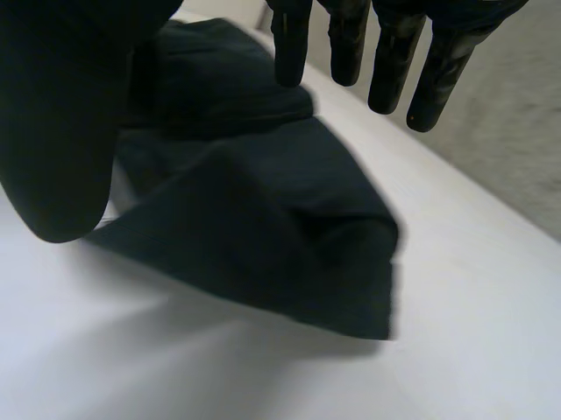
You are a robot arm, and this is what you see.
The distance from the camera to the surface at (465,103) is 639 mm.
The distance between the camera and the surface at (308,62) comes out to 851 mm.
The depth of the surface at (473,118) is 634 mm.
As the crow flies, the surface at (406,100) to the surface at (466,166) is 181 mm.
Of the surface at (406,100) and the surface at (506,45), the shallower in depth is the surface at (506,45).
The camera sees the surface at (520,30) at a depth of 567 mm.
